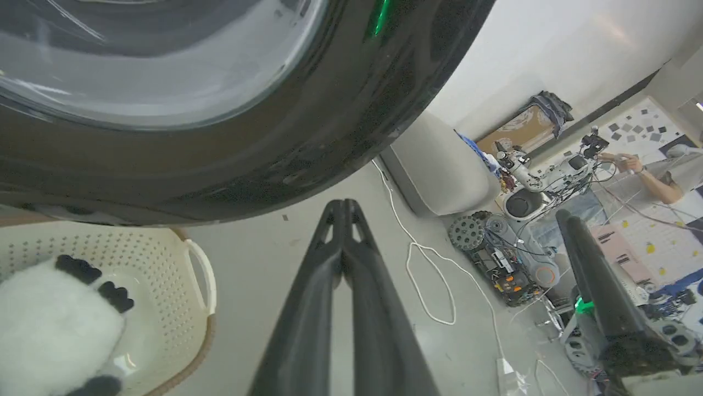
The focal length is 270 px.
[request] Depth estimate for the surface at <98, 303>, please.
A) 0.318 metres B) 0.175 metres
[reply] A
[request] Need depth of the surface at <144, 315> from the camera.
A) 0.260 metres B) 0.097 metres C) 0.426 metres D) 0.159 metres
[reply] C
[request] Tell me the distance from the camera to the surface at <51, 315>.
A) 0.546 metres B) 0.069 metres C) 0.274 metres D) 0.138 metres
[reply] C
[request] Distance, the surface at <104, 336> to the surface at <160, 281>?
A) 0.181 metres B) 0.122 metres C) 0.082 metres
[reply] B
